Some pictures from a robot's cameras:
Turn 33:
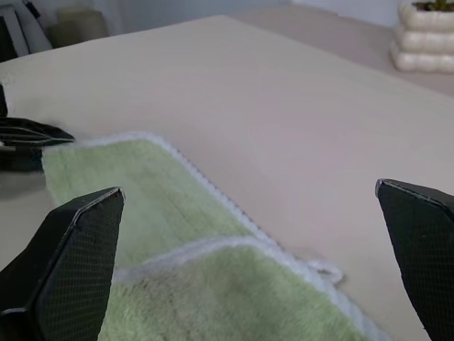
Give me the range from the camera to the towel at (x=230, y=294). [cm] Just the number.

21.5

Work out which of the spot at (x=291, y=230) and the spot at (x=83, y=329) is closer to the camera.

spot at (x=83, y=329)

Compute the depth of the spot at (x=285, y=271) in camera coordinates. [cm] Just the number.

22.7

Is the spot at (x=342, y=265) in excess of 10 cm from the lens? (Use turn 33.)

Yep

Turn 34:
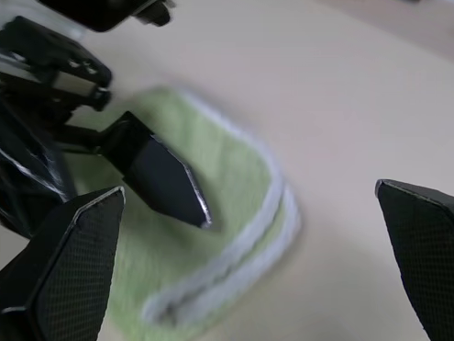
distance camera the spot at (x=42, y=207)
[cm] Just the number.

9.2

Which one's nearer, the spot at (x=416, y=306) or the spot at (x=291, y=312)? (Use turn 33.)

spot at (x=416, y=306)

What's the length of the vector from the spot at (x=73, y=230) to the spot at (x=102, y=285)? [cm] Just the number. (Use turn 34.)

1.9

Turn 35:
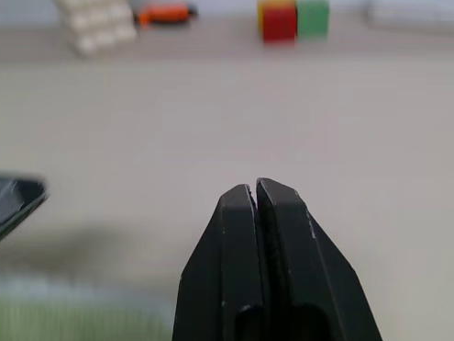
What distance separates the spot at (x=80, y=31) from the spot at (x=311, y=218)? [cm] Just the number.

48.2

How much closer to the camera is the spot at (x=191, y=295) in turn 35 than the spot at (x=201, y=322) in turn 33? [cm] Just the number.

14.0

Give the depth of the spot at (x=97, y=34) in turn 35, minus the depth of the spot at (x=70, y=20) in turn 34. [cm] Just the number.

32.0

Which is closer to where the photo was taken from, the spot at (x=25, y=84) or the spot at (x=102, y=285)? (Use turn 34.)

spot at (x=102, y=285)

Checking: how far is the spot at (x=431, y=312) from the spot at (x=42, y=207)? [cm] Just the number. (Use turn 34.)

9.5

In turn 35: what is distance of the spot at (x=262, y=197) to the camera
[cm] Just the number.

8.5

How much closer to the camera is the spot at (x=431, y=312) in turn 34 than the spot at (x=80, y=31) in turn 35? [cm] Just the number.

38.9

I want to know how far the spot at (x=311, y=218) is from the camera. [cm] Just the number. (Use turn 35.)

7.6

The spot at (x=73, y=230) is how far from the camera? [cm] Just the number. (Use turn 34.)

6.9

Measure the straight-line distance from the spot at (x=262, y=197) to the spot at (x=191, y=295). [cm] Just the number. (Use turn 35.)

3.1

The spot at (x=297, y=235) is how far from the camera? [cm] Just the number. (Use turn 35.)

6.9

